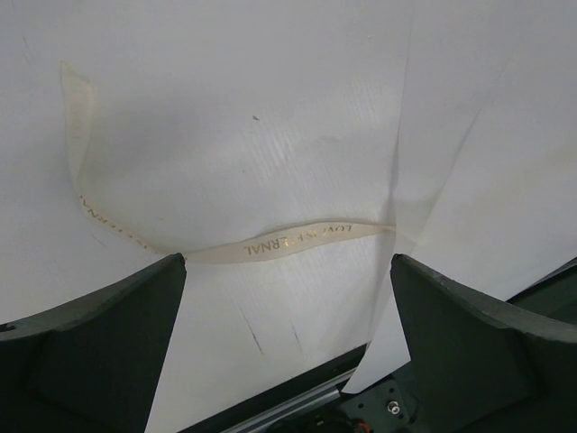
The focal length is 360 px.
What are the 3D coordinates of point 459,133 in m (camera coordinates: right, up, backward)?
(0.179, 0.094, -0.373)

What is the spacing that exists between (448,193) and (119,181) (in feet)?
1.09

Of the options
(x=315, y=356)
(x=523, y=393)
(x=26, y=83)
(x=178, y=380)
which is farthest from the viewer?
(x=315, y=356)

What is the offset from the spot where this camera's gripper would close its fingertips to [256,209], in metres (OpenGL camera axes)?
(-0.032, 0.029, -0.196)

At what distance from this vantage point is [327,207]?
359 mm

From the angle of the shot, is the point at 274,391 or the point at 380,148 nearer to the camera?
the point at 380,148

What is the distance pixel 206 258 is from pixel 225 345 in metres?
0.10

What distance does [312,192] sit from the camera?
353 millimetres

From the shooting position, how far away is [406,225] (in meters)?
0.38

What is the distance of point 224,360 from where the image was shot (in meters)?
0.37

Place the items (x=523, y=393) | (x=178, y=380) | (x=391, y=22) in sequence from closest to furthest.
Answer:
(x=523, y=393) → (x=391, y=22) → (x=178, y=380)

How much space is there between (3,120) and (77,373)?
0.31 metres

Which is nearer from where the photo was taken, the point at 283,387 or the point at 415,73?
the point at 415,73

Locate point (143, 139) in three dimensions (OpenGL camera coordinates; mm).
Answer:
(-131, 73, -313)

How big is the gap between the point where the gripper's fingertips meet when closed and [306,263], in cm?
21.9

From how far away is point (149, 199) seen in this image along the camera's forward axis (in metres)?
0.32

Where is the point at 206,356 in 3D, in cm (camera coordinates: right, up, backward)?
(-8.6, -13.9, -36.3)

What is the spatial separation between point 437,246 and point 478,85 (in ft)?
0.58

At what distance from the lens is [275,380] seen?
0.39m

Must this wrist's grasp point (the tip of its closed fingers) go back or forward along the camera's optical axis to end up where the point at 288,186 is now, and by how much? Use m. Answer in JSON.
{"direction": "forward", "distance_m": 0.198}

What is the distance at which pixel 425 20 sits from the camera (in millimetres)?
343

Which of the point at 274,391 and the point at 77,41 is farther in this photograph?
the point at 274,391

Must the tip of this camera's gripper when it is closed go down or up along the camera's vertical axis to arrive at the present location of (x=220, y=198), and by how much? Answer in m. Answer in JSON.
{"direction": "up", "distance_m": 0.040}

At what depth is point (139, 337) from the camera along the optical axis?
10.5 cm

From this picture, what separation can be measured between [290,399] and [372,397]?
96 mm

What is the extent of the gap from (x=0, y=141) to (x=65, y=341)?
308 millimetres

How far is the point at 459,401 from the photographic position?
8.9 cm
